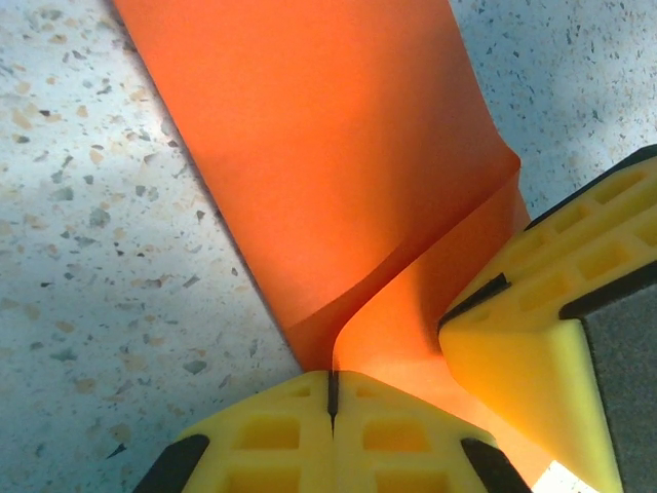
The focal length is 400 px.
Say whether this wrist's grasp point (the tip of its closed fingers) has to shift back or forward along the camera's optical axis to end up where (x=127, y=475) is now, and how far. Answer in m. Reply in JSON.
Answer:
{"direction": "back", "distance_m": 0.017}

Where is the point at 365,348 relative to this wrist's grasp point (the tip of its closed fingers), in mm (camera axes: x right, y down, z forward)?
(8, -9, 4)

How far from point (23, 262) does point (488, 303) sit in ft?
0.30

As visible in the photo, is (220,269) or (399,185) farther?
(399,185)

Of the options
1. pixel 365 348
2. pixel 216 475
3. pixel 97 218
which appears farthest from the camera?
pixel 365 348

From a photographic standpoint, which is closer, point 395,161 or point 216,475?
point 216,475

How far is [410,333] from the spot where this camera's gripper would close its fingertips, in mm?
25

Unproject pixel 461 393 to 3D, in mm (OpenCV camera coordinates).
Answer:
(37, 41, 110)

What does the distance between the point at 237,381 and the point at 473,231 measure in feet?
0.25

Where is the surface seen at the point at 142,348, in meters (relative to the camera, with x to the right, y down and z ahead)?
(-0.037, 0.020, 0.078)

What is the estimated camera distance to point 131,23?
0.258 feet

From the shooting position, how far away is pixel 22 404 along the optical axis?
0.226 ft

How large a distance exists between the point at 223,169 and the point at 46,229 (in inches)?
1.36

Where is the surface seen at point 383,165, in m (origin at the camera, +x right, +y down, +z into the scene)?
(0.015, -0.021, 0.106)

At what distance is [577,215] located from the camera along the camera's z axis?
95 mm

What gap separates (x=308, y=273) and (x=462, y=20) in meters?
0.10

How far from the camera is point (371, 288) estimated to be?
10.3 cm

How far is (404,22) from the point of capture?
11.2cm

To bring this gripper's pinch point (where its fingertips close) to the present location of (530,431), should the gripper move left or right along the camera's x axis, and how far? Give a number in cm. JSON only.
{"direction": "right", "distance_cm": 3.9}

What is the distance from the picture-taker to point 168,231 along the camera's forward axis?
8.2 centimetres

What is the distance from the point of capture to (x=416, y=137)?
112mm

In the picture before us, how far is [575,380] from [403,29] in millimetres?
97

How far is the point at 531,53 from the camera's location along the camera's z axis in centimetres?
14.2

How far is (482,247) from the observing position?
0.12 metres

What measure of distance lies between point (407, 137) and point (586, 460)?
3.26 inches

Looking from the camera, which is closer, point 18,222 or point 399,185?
point 18,222

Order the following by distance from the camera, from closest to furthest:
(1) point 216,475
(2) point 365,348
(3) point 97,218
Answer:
(1) point 216,475 → (3) point 97,218 → (2) point 365,348
